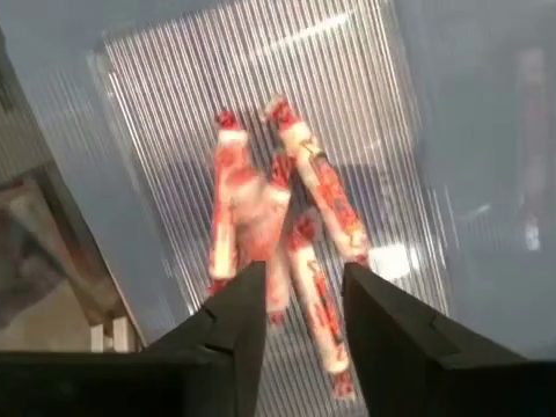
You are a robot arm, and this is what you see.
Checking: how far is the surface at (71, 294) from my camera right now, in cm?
approximately 17.3 cm
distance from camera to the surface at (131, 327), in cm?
approximately 17.7 cm
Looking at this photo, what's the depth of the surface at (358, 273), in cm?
approximately 9.6 cm
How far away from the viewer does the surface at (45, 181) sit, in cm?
approximately 16.1 cm
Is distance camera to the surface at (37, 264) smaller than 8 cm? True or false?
false
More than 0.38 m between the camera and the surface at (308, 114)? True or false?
false
